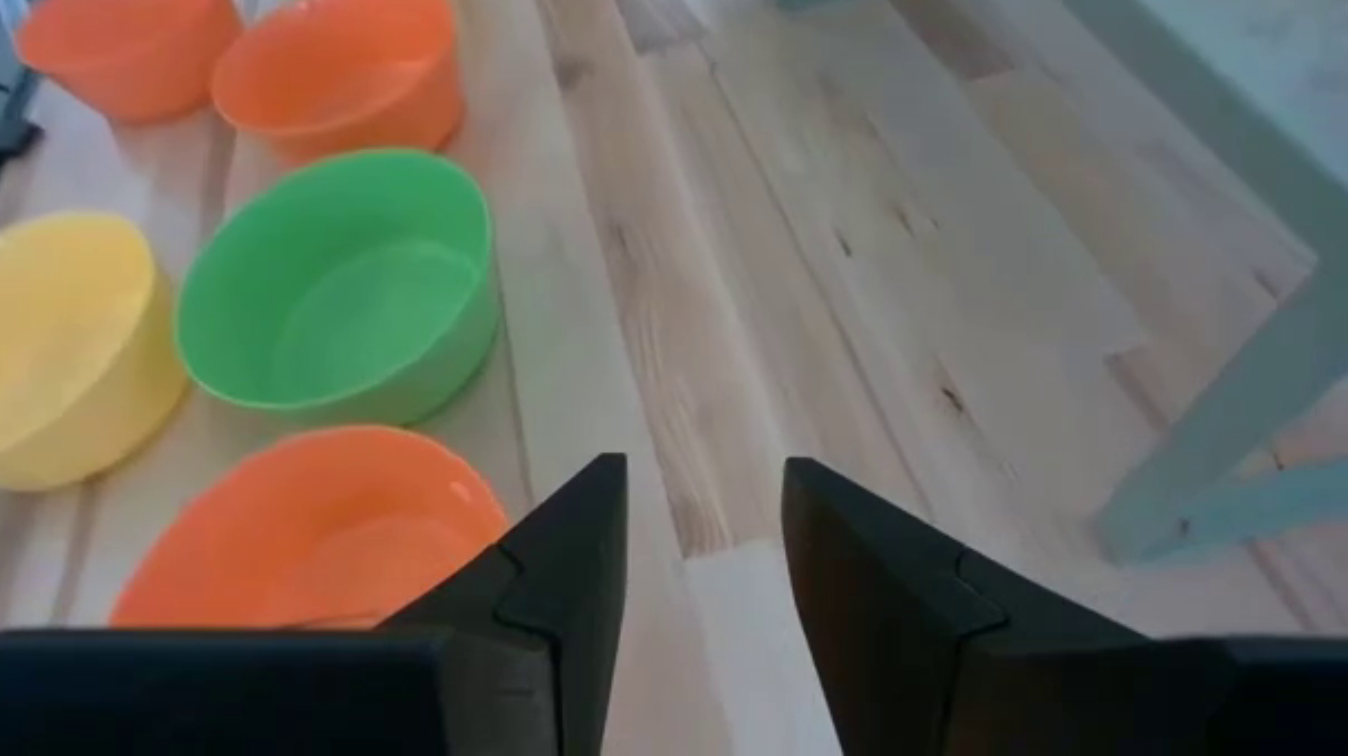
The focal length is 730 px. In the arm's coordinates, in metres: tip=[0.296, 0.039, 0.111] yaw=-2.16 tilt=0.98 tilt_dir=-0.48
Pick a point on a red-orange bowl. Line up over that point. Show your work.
Red-orange bowl: at (313, 538)
Spot straight below the gripper: (739, 674)
Gap right in the image: about -0.137 m
Gap up in the image: about 0.043 m
Image right, in the arm's axes = (cos(yaw), sin(yaw)) = (cos(-2.16), sin(-2.16)) = (-0.556, -0.831)
Image up, in the arm's axes = (-sin(yaw), cos(yaw)) = (0.831, -0.556)
Move = gap right * image right + gap up * image up = -0.137 * (-0.556, -0.831) + 0.043 * (0.831, -0.556) = (0.112, 0.090) m
New position = tip + move = (0.296, 0.039) + (0.112, 0.090) = (0.408, 0.129) m
Length of the move = sqrt(0.112^2 + 0.090^2) = 0.144 m
Already lined up (within 0.02 m)? 0.144 >= 0.02, so no
